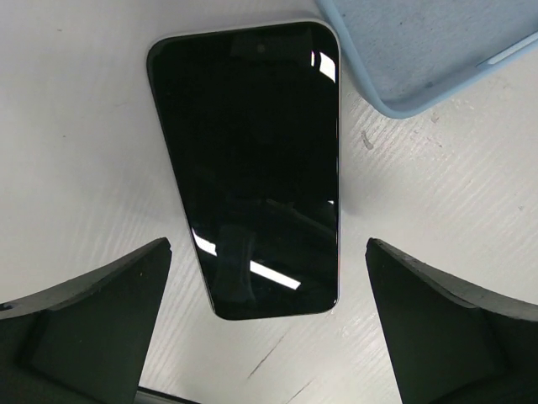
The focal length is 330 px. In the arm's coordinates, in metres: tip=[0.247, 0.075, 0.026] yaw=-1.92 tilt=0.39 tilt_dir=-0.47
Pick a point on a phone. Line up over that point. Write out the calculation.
Phone: at (247, 97)
Where the gripper would land: (266, 231)
Offset right in the image ≈ -0.006 m
Offset up in the image ≈ 0.063 m
Image right, in the arm's axes = (cos(yaw), sin(yaw)) = (cos(-1.92), sin(-1.92)) = (-0.342, -0.940)
Image up, in the arm's axes = (-sin(yaw), cos(yaw)) = (0.940, -0.342)
Move = offset right * image right + offset up * image up = -0.006 * (-0.342, -0.940) + 0.063 * (0.940, -0.342) = (0.061, -0.016) m
Target = tip + move = (0.247, 0.075) + (0.061, -0.016) = (0.308, 0.059) m
Distance to move = sqrt(0.061^2 + (-0.016)^2) = 0.063 m
Lined up to begin with (within 0.02 m)? 0.063 >= 0.02, so no
